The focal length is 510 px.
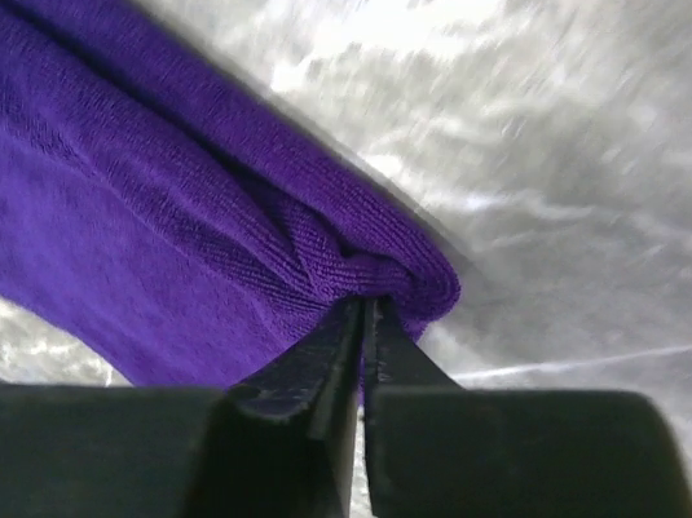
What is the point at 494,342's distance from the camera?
0.149m

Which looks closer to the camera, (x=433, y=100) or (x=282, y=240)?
(x=433, y=100)

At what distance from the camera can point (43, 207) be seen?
0.610 ft

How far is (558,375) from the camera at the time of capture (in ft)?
0.482

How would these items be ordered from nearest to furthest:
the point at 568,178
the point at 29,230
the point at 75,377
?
the point at 568,178, the point at 29,230, the point at 75,377

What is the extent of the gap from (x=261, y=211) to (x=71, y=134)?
0.180 feet

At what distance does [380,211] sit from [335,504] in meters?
0.070

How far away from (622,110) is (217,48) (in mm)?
92

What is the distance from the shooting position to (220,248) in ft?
0.479

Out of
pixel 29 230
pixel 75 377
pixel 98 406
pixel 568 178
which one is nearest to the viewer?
pixel 98 406

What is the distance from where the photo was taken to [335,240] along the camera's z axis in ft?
0.446

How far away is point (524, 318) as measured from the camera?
138 millimetres

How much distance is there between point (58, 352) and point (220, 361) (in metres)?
0.143

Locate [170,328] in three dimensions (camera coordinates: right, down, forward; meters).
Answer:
(-0.068, 0.027, 0.203)

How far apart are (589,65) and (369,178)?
5.8cm

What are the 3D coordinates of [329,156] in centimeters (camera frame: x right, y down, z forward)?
(-0.4, -2.6, 12.8)

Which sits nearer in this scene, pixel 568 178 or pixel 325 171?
pixel 568 178

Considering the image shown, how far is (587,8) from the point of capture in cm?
8.5

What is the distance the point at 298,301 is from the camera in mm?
147

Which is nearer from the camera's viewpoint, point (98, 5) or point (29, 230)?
point (98, 5)

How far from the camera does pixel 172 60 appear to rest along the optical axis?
12.6cm

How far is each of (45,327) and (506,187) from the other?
259 mm

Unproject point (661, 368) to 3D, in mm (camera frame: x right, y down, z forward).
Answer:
(84, 29, 130)
